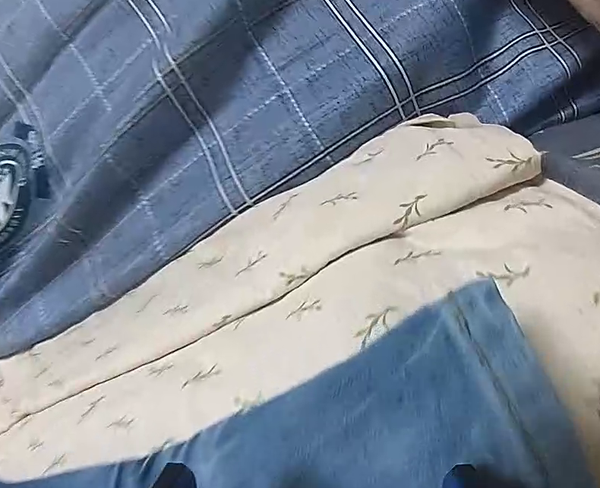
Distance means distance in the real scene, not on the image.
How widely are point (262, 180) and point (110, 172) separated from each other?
137 mm

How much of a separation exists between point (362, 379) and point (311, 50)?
0.955 feet

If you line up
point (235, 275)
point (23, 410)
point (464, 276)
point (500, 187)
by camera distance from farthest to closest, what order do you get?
point (23, 410) > point (235, 275) > point (500, 187) > point (464, 276)

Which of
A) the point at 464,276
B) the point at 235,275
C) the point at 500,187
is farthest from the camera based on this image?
the point at 235,275

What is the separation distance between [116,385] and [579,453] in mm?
293

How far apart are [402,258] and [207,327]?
0.435ft

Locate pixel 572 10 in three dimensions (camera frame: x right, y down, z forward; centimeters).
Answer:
(22.7, -21.8, 32.0)

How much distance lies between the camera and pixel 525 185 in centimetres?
25.2

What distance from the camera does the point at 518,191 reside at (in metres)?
0.25

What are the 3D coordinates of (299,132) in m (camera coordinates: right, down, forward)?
(-0.001, -0.089, 0.363)

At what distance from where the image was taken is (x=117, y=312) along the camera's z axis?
386 mm

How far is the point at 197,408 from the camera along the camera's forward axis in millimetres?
239

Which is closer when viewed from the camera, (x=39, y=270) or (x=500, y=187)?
(x=500, y=187)

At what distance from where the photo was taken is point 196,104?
37.8 centimetres

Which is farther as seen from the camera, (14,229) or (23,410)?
(14,229)

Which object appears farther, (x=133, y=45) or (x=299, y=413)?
(x=133, y=45)

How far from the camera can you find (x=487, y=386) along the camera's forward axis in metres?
0.14

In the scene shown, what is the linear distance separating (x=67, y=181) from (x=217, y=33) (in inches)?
7.52

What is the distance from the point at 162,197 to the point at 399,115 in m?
0.21

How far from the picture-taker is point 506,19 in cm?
34.4

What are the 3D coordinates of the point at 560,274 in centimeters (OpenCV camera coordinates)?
(11.9, 0.9, 19.0)

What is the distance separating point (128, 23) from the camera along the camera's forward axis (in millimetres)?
385

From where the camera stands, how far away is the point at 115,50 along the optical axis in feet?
1.28
